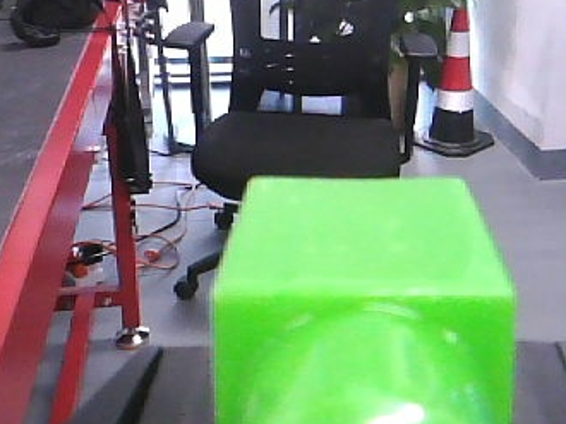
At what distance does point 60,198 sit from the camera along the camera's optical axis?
0.998 metres

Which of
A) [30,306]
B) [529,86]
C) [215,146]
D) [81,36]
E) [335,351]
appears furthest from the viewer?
[529,86]

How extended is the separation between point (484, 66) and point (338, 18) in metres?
1.049

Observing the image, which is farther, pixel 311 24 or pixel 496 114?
pixel 496 114

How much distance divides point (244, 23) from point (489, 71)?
1205 millimetres

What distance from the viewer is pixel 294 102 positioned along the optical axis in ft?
7.532

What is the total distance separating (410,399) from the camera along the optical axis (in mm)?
80

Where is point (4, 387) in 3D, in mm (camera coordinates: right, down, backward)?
(-222, 139, -711)

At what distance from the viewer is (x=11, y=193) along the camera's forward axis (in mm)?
965

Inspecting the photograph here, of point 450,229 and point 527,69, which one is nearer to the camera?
point 450,229

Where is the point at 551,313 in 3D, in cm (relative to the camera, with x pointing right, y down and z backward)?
(65.4, 24.8, -205.6)

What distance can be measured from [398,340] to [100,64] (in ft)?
4.556

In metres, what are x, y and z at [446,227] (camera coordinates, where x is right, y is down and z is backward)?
(0.020, 0.002, -0.102)

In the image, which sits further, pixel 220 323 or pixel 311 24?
pixel 311 24

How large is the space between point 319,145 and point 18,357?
1.301 m

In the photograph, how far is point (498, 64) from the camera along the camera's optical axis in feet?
9.665

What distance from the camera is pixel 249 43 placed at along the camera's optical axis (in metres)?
2.184

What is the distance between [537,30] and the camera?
103.03 inches

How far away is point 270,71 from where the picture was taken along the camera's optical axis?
86.97 inches

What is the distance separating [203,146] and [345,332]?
6.313ft

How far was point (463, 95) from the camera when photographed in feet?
9.492

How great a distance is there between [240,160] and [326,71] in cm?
41.7

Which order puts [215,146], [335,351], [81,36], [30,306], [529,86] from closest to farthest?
1. [335,351]
2. [30,306]
3. [81,36]
4. [215,146]
5. [529,86]
